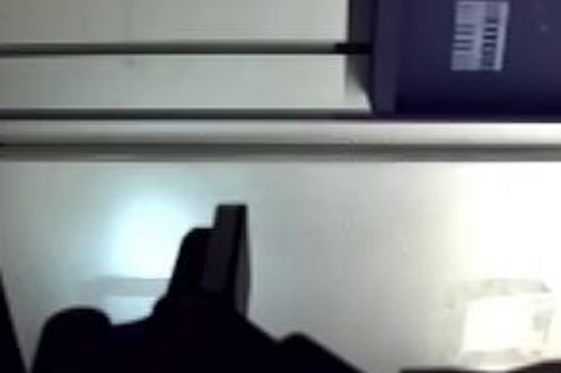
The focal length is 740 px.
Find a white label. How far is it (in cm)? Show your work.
Position in the image: (481, 20)
Endpoints: (480, 0), (480, 70)
Size in the image = 70 - 0 = 70 px
Physical size ~ 4.8 cm
Distance = focal length * physical size / size in the image = 740 * 4.8 / 70 = 50.7 cm
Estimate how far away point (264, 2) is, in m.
0.48
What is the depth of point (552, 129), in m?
0.53
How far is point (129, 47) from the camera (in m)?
0.50
